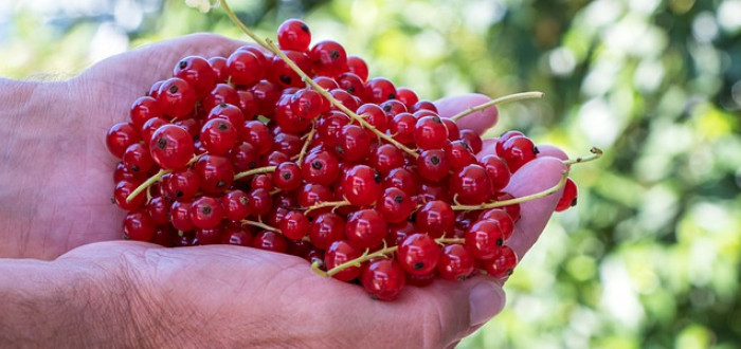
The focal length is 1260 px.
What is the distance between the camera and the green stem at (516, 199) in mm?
Approximately 339 millimetres.
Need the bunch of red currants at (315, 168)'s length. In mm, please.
Approximately 129 millimetres.
